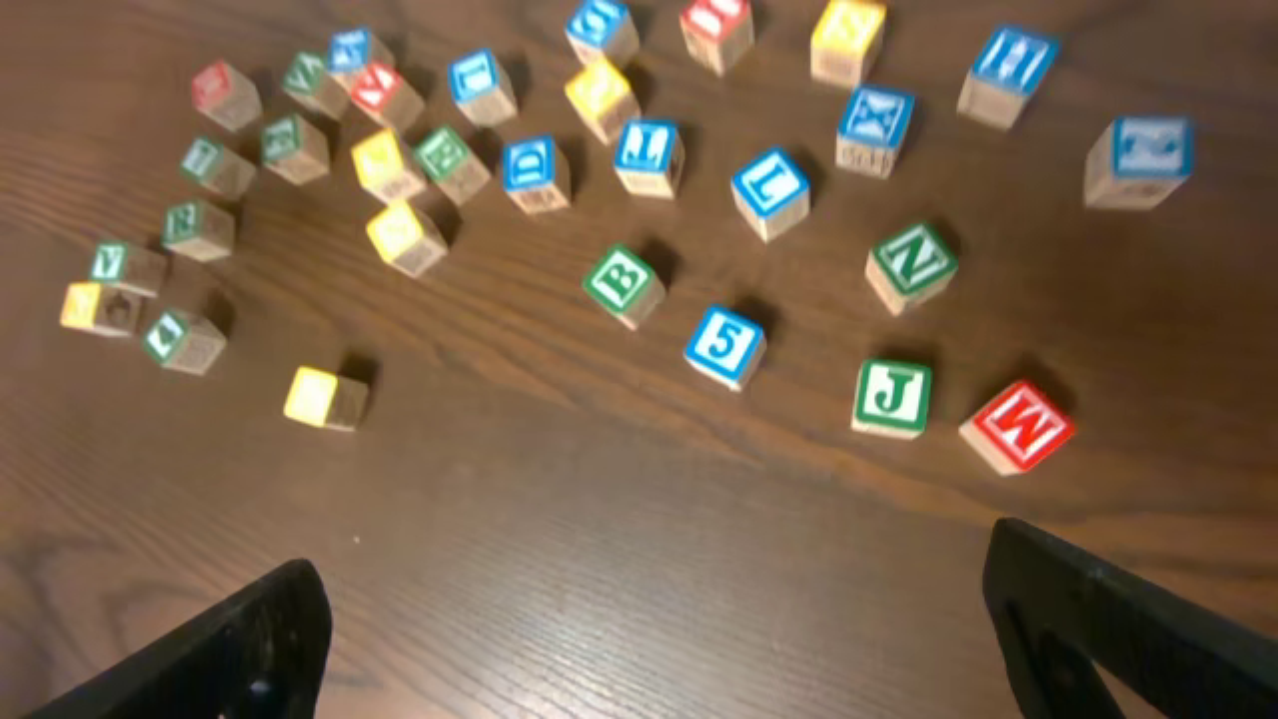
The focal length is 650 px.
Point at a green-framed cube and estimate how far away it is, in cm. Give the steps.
Pixel: (911, 266)
Endpoints: (892, 236), (929, 298)
Span in the image = sqrt((929 - 892)**2 + (298 - 236)**2) = 72 px
True span ~ 3.4 cm
Depth = focal length * true span / span in the image = 650 * 3.4 / 72 = 30.7 cm
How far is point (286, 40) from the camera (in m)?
0.496
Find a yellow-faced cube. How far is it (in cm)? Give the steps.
Pixel: (602, 96)
Endpoints: (578, 74), (625, 121)
Span in the image = sqrt((625 - 578)**2 + (121 - 74)**2) = 66 px
True span ~ 3.8 cm
Depth = focal length * true span / span in the image = 650 * 3.8 / 66 = 37.4 cm
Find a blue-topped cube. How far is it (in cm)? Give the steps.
Pixel: (729, 342)
Endpoints: (697, 331), (757, 364)
Span in the image = sqrt((757 - 697)**2 + (364 - 331)**2) = 68 px
True span ~ 3.3 cm
Depth = focal length * true span / span in the image = 650 * 3.3 / 68 = 31.5 cm
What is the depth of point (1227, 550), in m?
0.273
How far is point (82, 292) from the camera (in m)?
0.448
